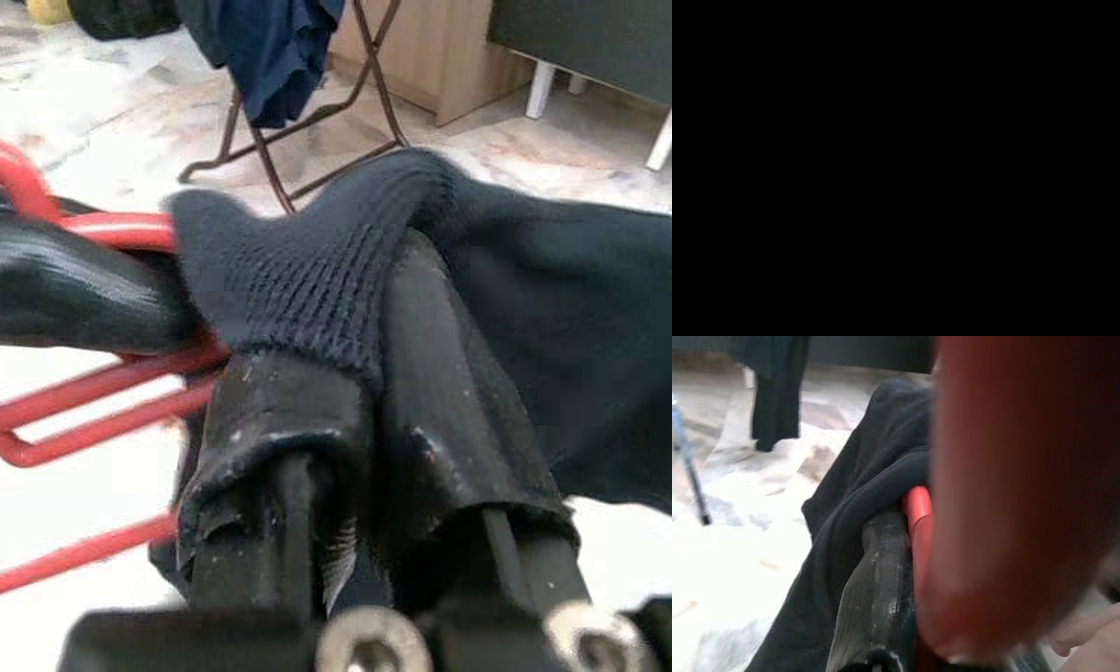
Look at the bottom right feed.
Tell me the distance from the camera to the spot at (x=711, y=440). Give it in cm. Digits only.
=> 108.6
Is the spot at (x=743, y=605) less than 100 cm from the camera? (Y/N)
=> Y.
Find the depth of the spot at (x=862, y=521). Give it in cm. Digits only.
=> 9.1
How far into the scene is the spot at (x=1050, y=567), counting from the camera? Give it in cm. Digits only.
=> 6.8
